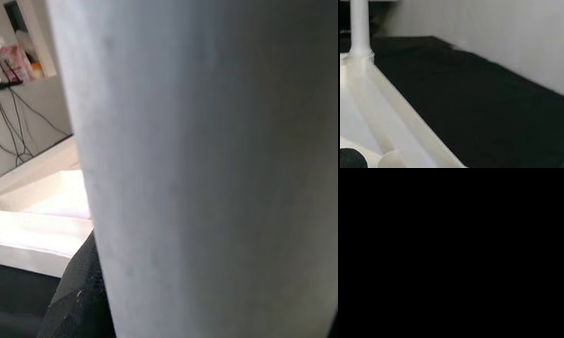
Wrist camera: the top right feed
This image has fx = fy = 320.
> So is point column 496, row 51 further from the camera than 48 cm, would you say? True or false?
true
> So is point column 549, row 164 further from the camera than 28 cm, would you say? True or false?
true
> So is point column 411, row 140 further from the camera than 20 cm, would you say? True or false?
true
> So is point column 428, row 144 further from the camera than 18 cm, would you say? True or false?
true
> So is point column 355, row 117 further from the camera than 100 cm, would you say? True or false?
false
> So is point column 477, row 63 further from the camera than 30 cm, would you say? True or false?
true
